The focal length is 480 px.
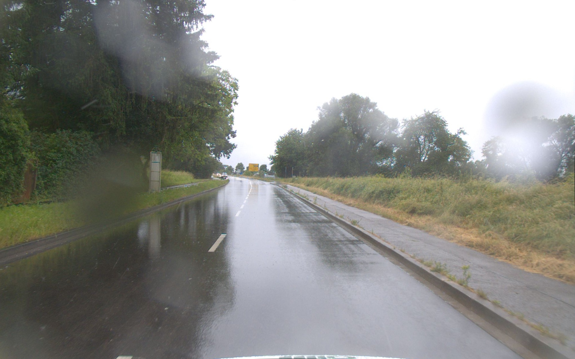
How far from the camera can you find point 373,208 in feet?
69.3

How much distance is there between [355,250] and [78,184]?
17.1 metres

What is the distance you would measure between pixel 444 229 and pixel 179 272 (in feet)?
26.5

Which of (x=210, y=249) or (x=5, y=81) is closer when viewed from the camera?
(x=210, y=249)

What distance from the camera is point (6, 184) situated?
17.5 metres

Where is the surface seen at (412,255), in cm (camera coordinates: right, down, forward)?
(221, 139, 887)

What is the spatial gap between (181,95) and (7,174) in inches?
455

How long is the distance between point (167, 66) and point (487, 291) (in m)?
22.8

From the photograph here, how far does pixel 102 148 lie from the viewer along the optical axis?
27.7 meters

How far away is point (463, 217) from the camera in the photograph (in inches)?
563

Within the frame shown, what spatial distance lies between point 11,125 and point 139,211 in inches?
201

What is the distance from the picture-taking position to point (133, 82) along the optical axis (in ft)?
84.7

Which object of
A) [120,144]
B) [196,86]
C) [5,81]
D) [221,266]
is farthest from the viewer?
[196,86]

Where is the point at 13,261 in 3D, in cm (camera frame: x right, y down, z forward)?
(-549, 161, 954)

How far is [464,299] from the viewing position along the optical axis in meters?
6.22

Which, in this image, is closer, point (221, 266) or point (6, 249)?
point (221, 266)

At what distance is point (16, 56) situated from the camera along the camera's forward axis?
16.3 metres

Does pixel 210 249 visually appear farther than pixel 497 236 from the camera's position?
No

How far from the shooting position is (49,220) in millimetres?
11592

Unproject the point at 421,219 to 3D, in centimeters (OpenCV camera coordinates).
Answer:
(425, 134, 1588)

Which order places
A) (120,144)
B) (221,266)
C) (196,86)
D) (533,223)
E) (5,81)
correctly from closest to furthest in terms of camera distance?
(221,266) → (533,223) → (5,81) → (120,144) → (196,86)

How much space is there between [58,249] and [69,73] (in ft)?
48.7

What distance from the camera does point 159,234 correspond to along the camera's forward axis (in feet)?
86.4
